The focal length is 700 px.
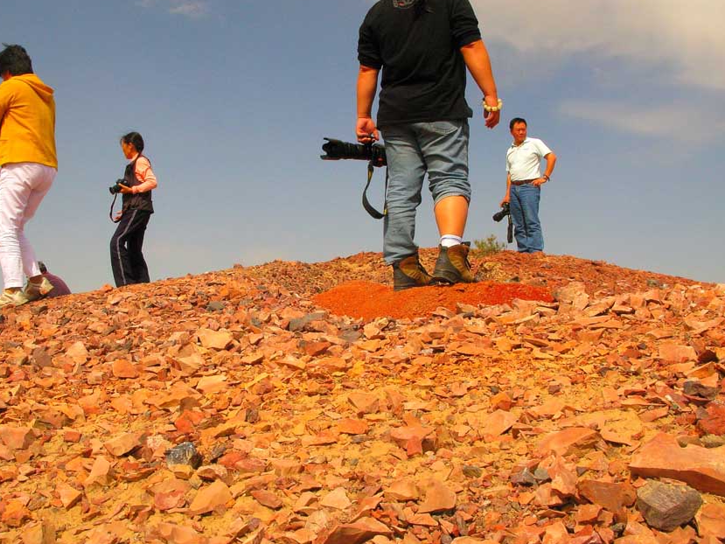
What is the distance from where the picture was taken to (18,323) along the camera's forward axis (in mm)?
5241

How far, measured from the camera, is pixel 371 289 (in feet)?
17.3

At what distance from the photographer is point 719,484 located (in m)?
2.04

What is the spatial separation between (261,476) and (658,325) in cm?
215

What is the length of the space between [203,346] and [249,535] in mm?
1962

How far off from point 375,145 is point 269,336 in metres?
1.80

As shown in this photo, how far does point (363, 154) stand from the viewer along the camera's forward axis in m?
5.13

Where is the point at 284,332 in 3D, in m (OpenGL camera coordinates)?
(-0.45, -0.36, -4.12)

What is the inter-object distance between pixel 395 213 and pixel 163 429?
2507mm

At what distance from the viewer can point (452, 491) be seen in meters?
2.17

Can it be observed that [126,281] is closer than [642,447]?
No

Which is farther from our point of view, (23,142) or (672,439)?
(23,142)

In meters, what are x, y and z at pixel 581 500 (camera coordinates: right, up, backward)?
(0.64, -0.67, -2.08)

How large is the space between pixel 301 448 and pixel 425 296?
213 centimetres

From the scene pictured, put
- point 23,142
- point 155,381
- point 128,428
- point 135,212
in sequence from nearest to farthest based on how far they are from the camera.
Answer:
1. point 128,428
2. point 155,381
3. point 23,142
4. point 135,212

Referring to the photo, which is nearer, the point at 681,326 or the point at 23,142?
the point at 681,326

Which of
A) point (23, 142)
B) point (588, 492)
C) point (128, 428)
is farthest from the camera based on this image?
point (23, 142)

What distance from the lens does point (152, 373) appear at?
11.8 ft

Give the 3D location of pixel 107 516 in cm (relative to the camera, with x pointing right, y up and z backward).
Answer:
(-84, -81, -233)

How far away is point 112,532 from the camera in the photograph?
7.28 feet

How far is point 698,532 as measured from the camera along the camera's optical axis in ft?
6.38

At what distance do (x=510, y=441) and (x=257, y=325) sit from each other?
2.26 metres

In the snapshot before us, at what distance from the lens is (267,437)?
267 centimetres
